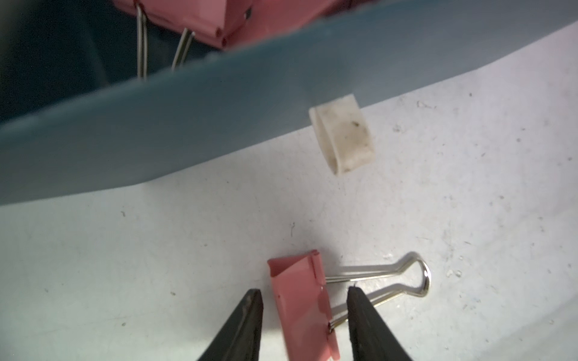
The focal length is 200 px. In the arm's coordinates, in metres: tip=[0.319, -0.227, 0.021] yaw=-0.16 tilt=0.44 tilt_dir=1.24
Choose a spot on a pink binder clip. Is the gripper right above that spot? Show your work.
Pink binder clip: pixel (300, 313)
Spot straight below the gripper: (298, 296)
Error right in the image ~ 0.000 m
Error up in the image ~ -0.006 m
Image right, in the arm's axes = (cos(yaw), sin(yaw)) = (cos(-0.16), sin(-0.16)) = (0.987, -0.159)
Image up, in the arm's axes = (-sin(yaw), cos(yaw)) = (0.159, 0.987)
Move = error right * image right + error up * image up = 0.000 * (0.987, -0.159) + (-0.006) * (0.159, 0.987) = (-0.001, -0.006) m
New position = tip + move = (0.319, -0.227) + (-0.001, -0.006) = (0.318, -0.233) m
Distance to move = sqrt((-0.001)**2 + (-0.006)**2) = 0.006 m
Lined up (within 0.02 m)? 0.006 < 0.02, so yes
